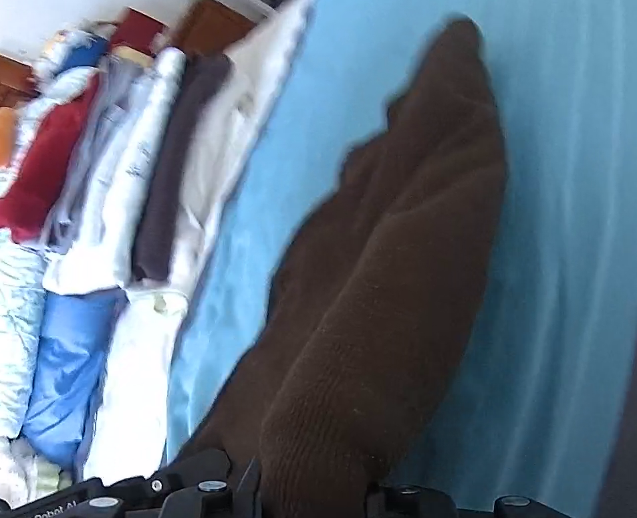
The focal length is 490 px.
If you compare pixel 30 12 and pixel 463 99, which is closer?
pixel 463 99

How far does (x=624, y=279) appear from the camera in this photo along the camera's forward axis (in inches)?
7.04

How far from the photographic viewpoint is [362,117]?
1.381 feet

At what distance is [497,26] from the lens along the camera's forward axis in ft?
1.035

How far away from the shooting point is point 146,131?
60.1cm

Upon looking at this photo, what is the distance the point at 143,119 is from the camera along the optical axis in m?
0.606

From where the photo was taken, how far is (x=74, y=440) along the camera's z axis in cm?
83.5

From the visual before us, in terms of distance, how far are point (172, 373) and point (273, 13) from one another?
132.2cm

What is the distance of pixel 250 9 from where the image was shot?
4.898 feet

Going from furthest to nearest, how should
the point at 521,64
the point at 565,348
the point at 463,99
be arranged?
the point at 521,64 > the point at 463,99 > the point at 565,348

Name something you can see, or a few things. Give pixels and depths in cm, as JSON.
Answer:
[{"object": "blue blanket", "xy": [579, 160], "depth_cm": 21.8}]

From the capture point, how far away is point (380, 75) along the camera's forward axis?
0.426 m

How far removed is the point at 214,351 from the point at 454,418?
301 mm

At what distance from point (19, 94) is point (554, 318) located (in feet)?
5.497

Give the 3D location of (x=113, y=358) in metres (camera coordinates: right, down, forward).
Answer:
(-0.351, 0.160, 0.791)

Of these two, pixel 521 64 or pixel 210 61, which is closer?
pixel 521 64

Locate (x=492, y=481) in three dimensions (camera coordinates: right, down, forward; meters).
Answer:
(0.077, 0.093, 0.191)

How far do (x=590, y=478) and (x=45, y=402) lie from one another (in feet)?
3.001
